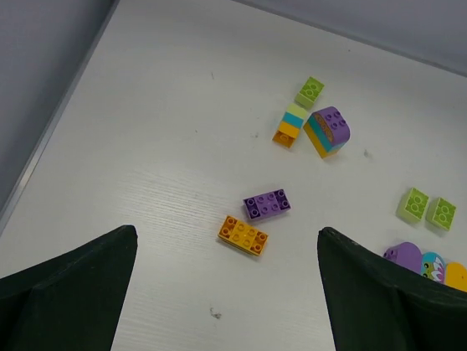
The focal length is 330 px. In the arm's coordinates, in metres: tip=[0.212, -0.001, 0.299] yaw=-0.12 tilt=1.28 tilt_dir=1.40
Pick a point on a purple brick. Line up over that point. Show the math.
Purple brick: at (269, 204)
Spot straight below the gripper: (188, 295)
Offset right in the image: about 0.102 m
Offset up in the image: about 0.123 m
Image right, in the arm's axes = (cos(yaw), sin(yaw)) = (cos(-0.12), sin(-0.12)) = (0.993, -0.120)
Image up, in the arm's axes = (-sin(yaw), cos(yaw)) = (0.120, 0.993)
Move = offset right * image right + offset up * image up = 0.102 * (0.993, -0.120) + 0.123 * (0.120, 0.993) = (0.116, 0.110) m
New position = tip + move = (0.212, -0.001) + (0.116, 0.110) = (0.328, 0.109) m
Length of the move = sqrt(0.116^2 + 0.110^2) = 0.160 m
Lined up before the move (within 0.02 m)? 0.160 >= 0.02, so no
